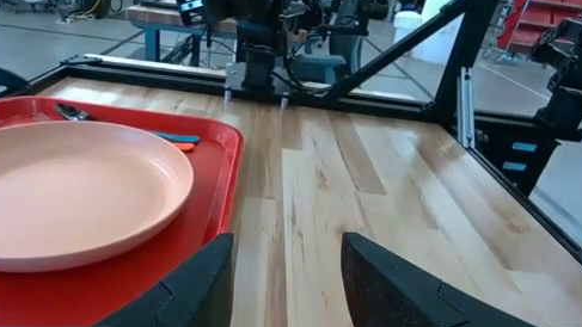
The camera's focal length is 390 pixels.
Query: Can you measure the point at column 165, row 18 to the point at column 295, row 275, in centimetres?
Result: Best guess: 161.2 centimetres.
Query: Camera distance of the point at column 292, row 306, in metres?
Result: Looks like 0.304 metres.
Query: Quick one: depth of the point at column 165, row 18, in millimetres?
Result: About 1666 millimetres from the camera.
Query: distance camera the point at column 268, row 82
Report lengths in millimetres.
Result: Around 747 millimetres.
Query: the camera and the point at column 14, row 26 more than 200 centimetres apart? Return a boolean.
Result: True
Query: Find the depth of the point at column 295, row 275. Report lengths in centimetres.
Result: Close to 33.8 centimetres.
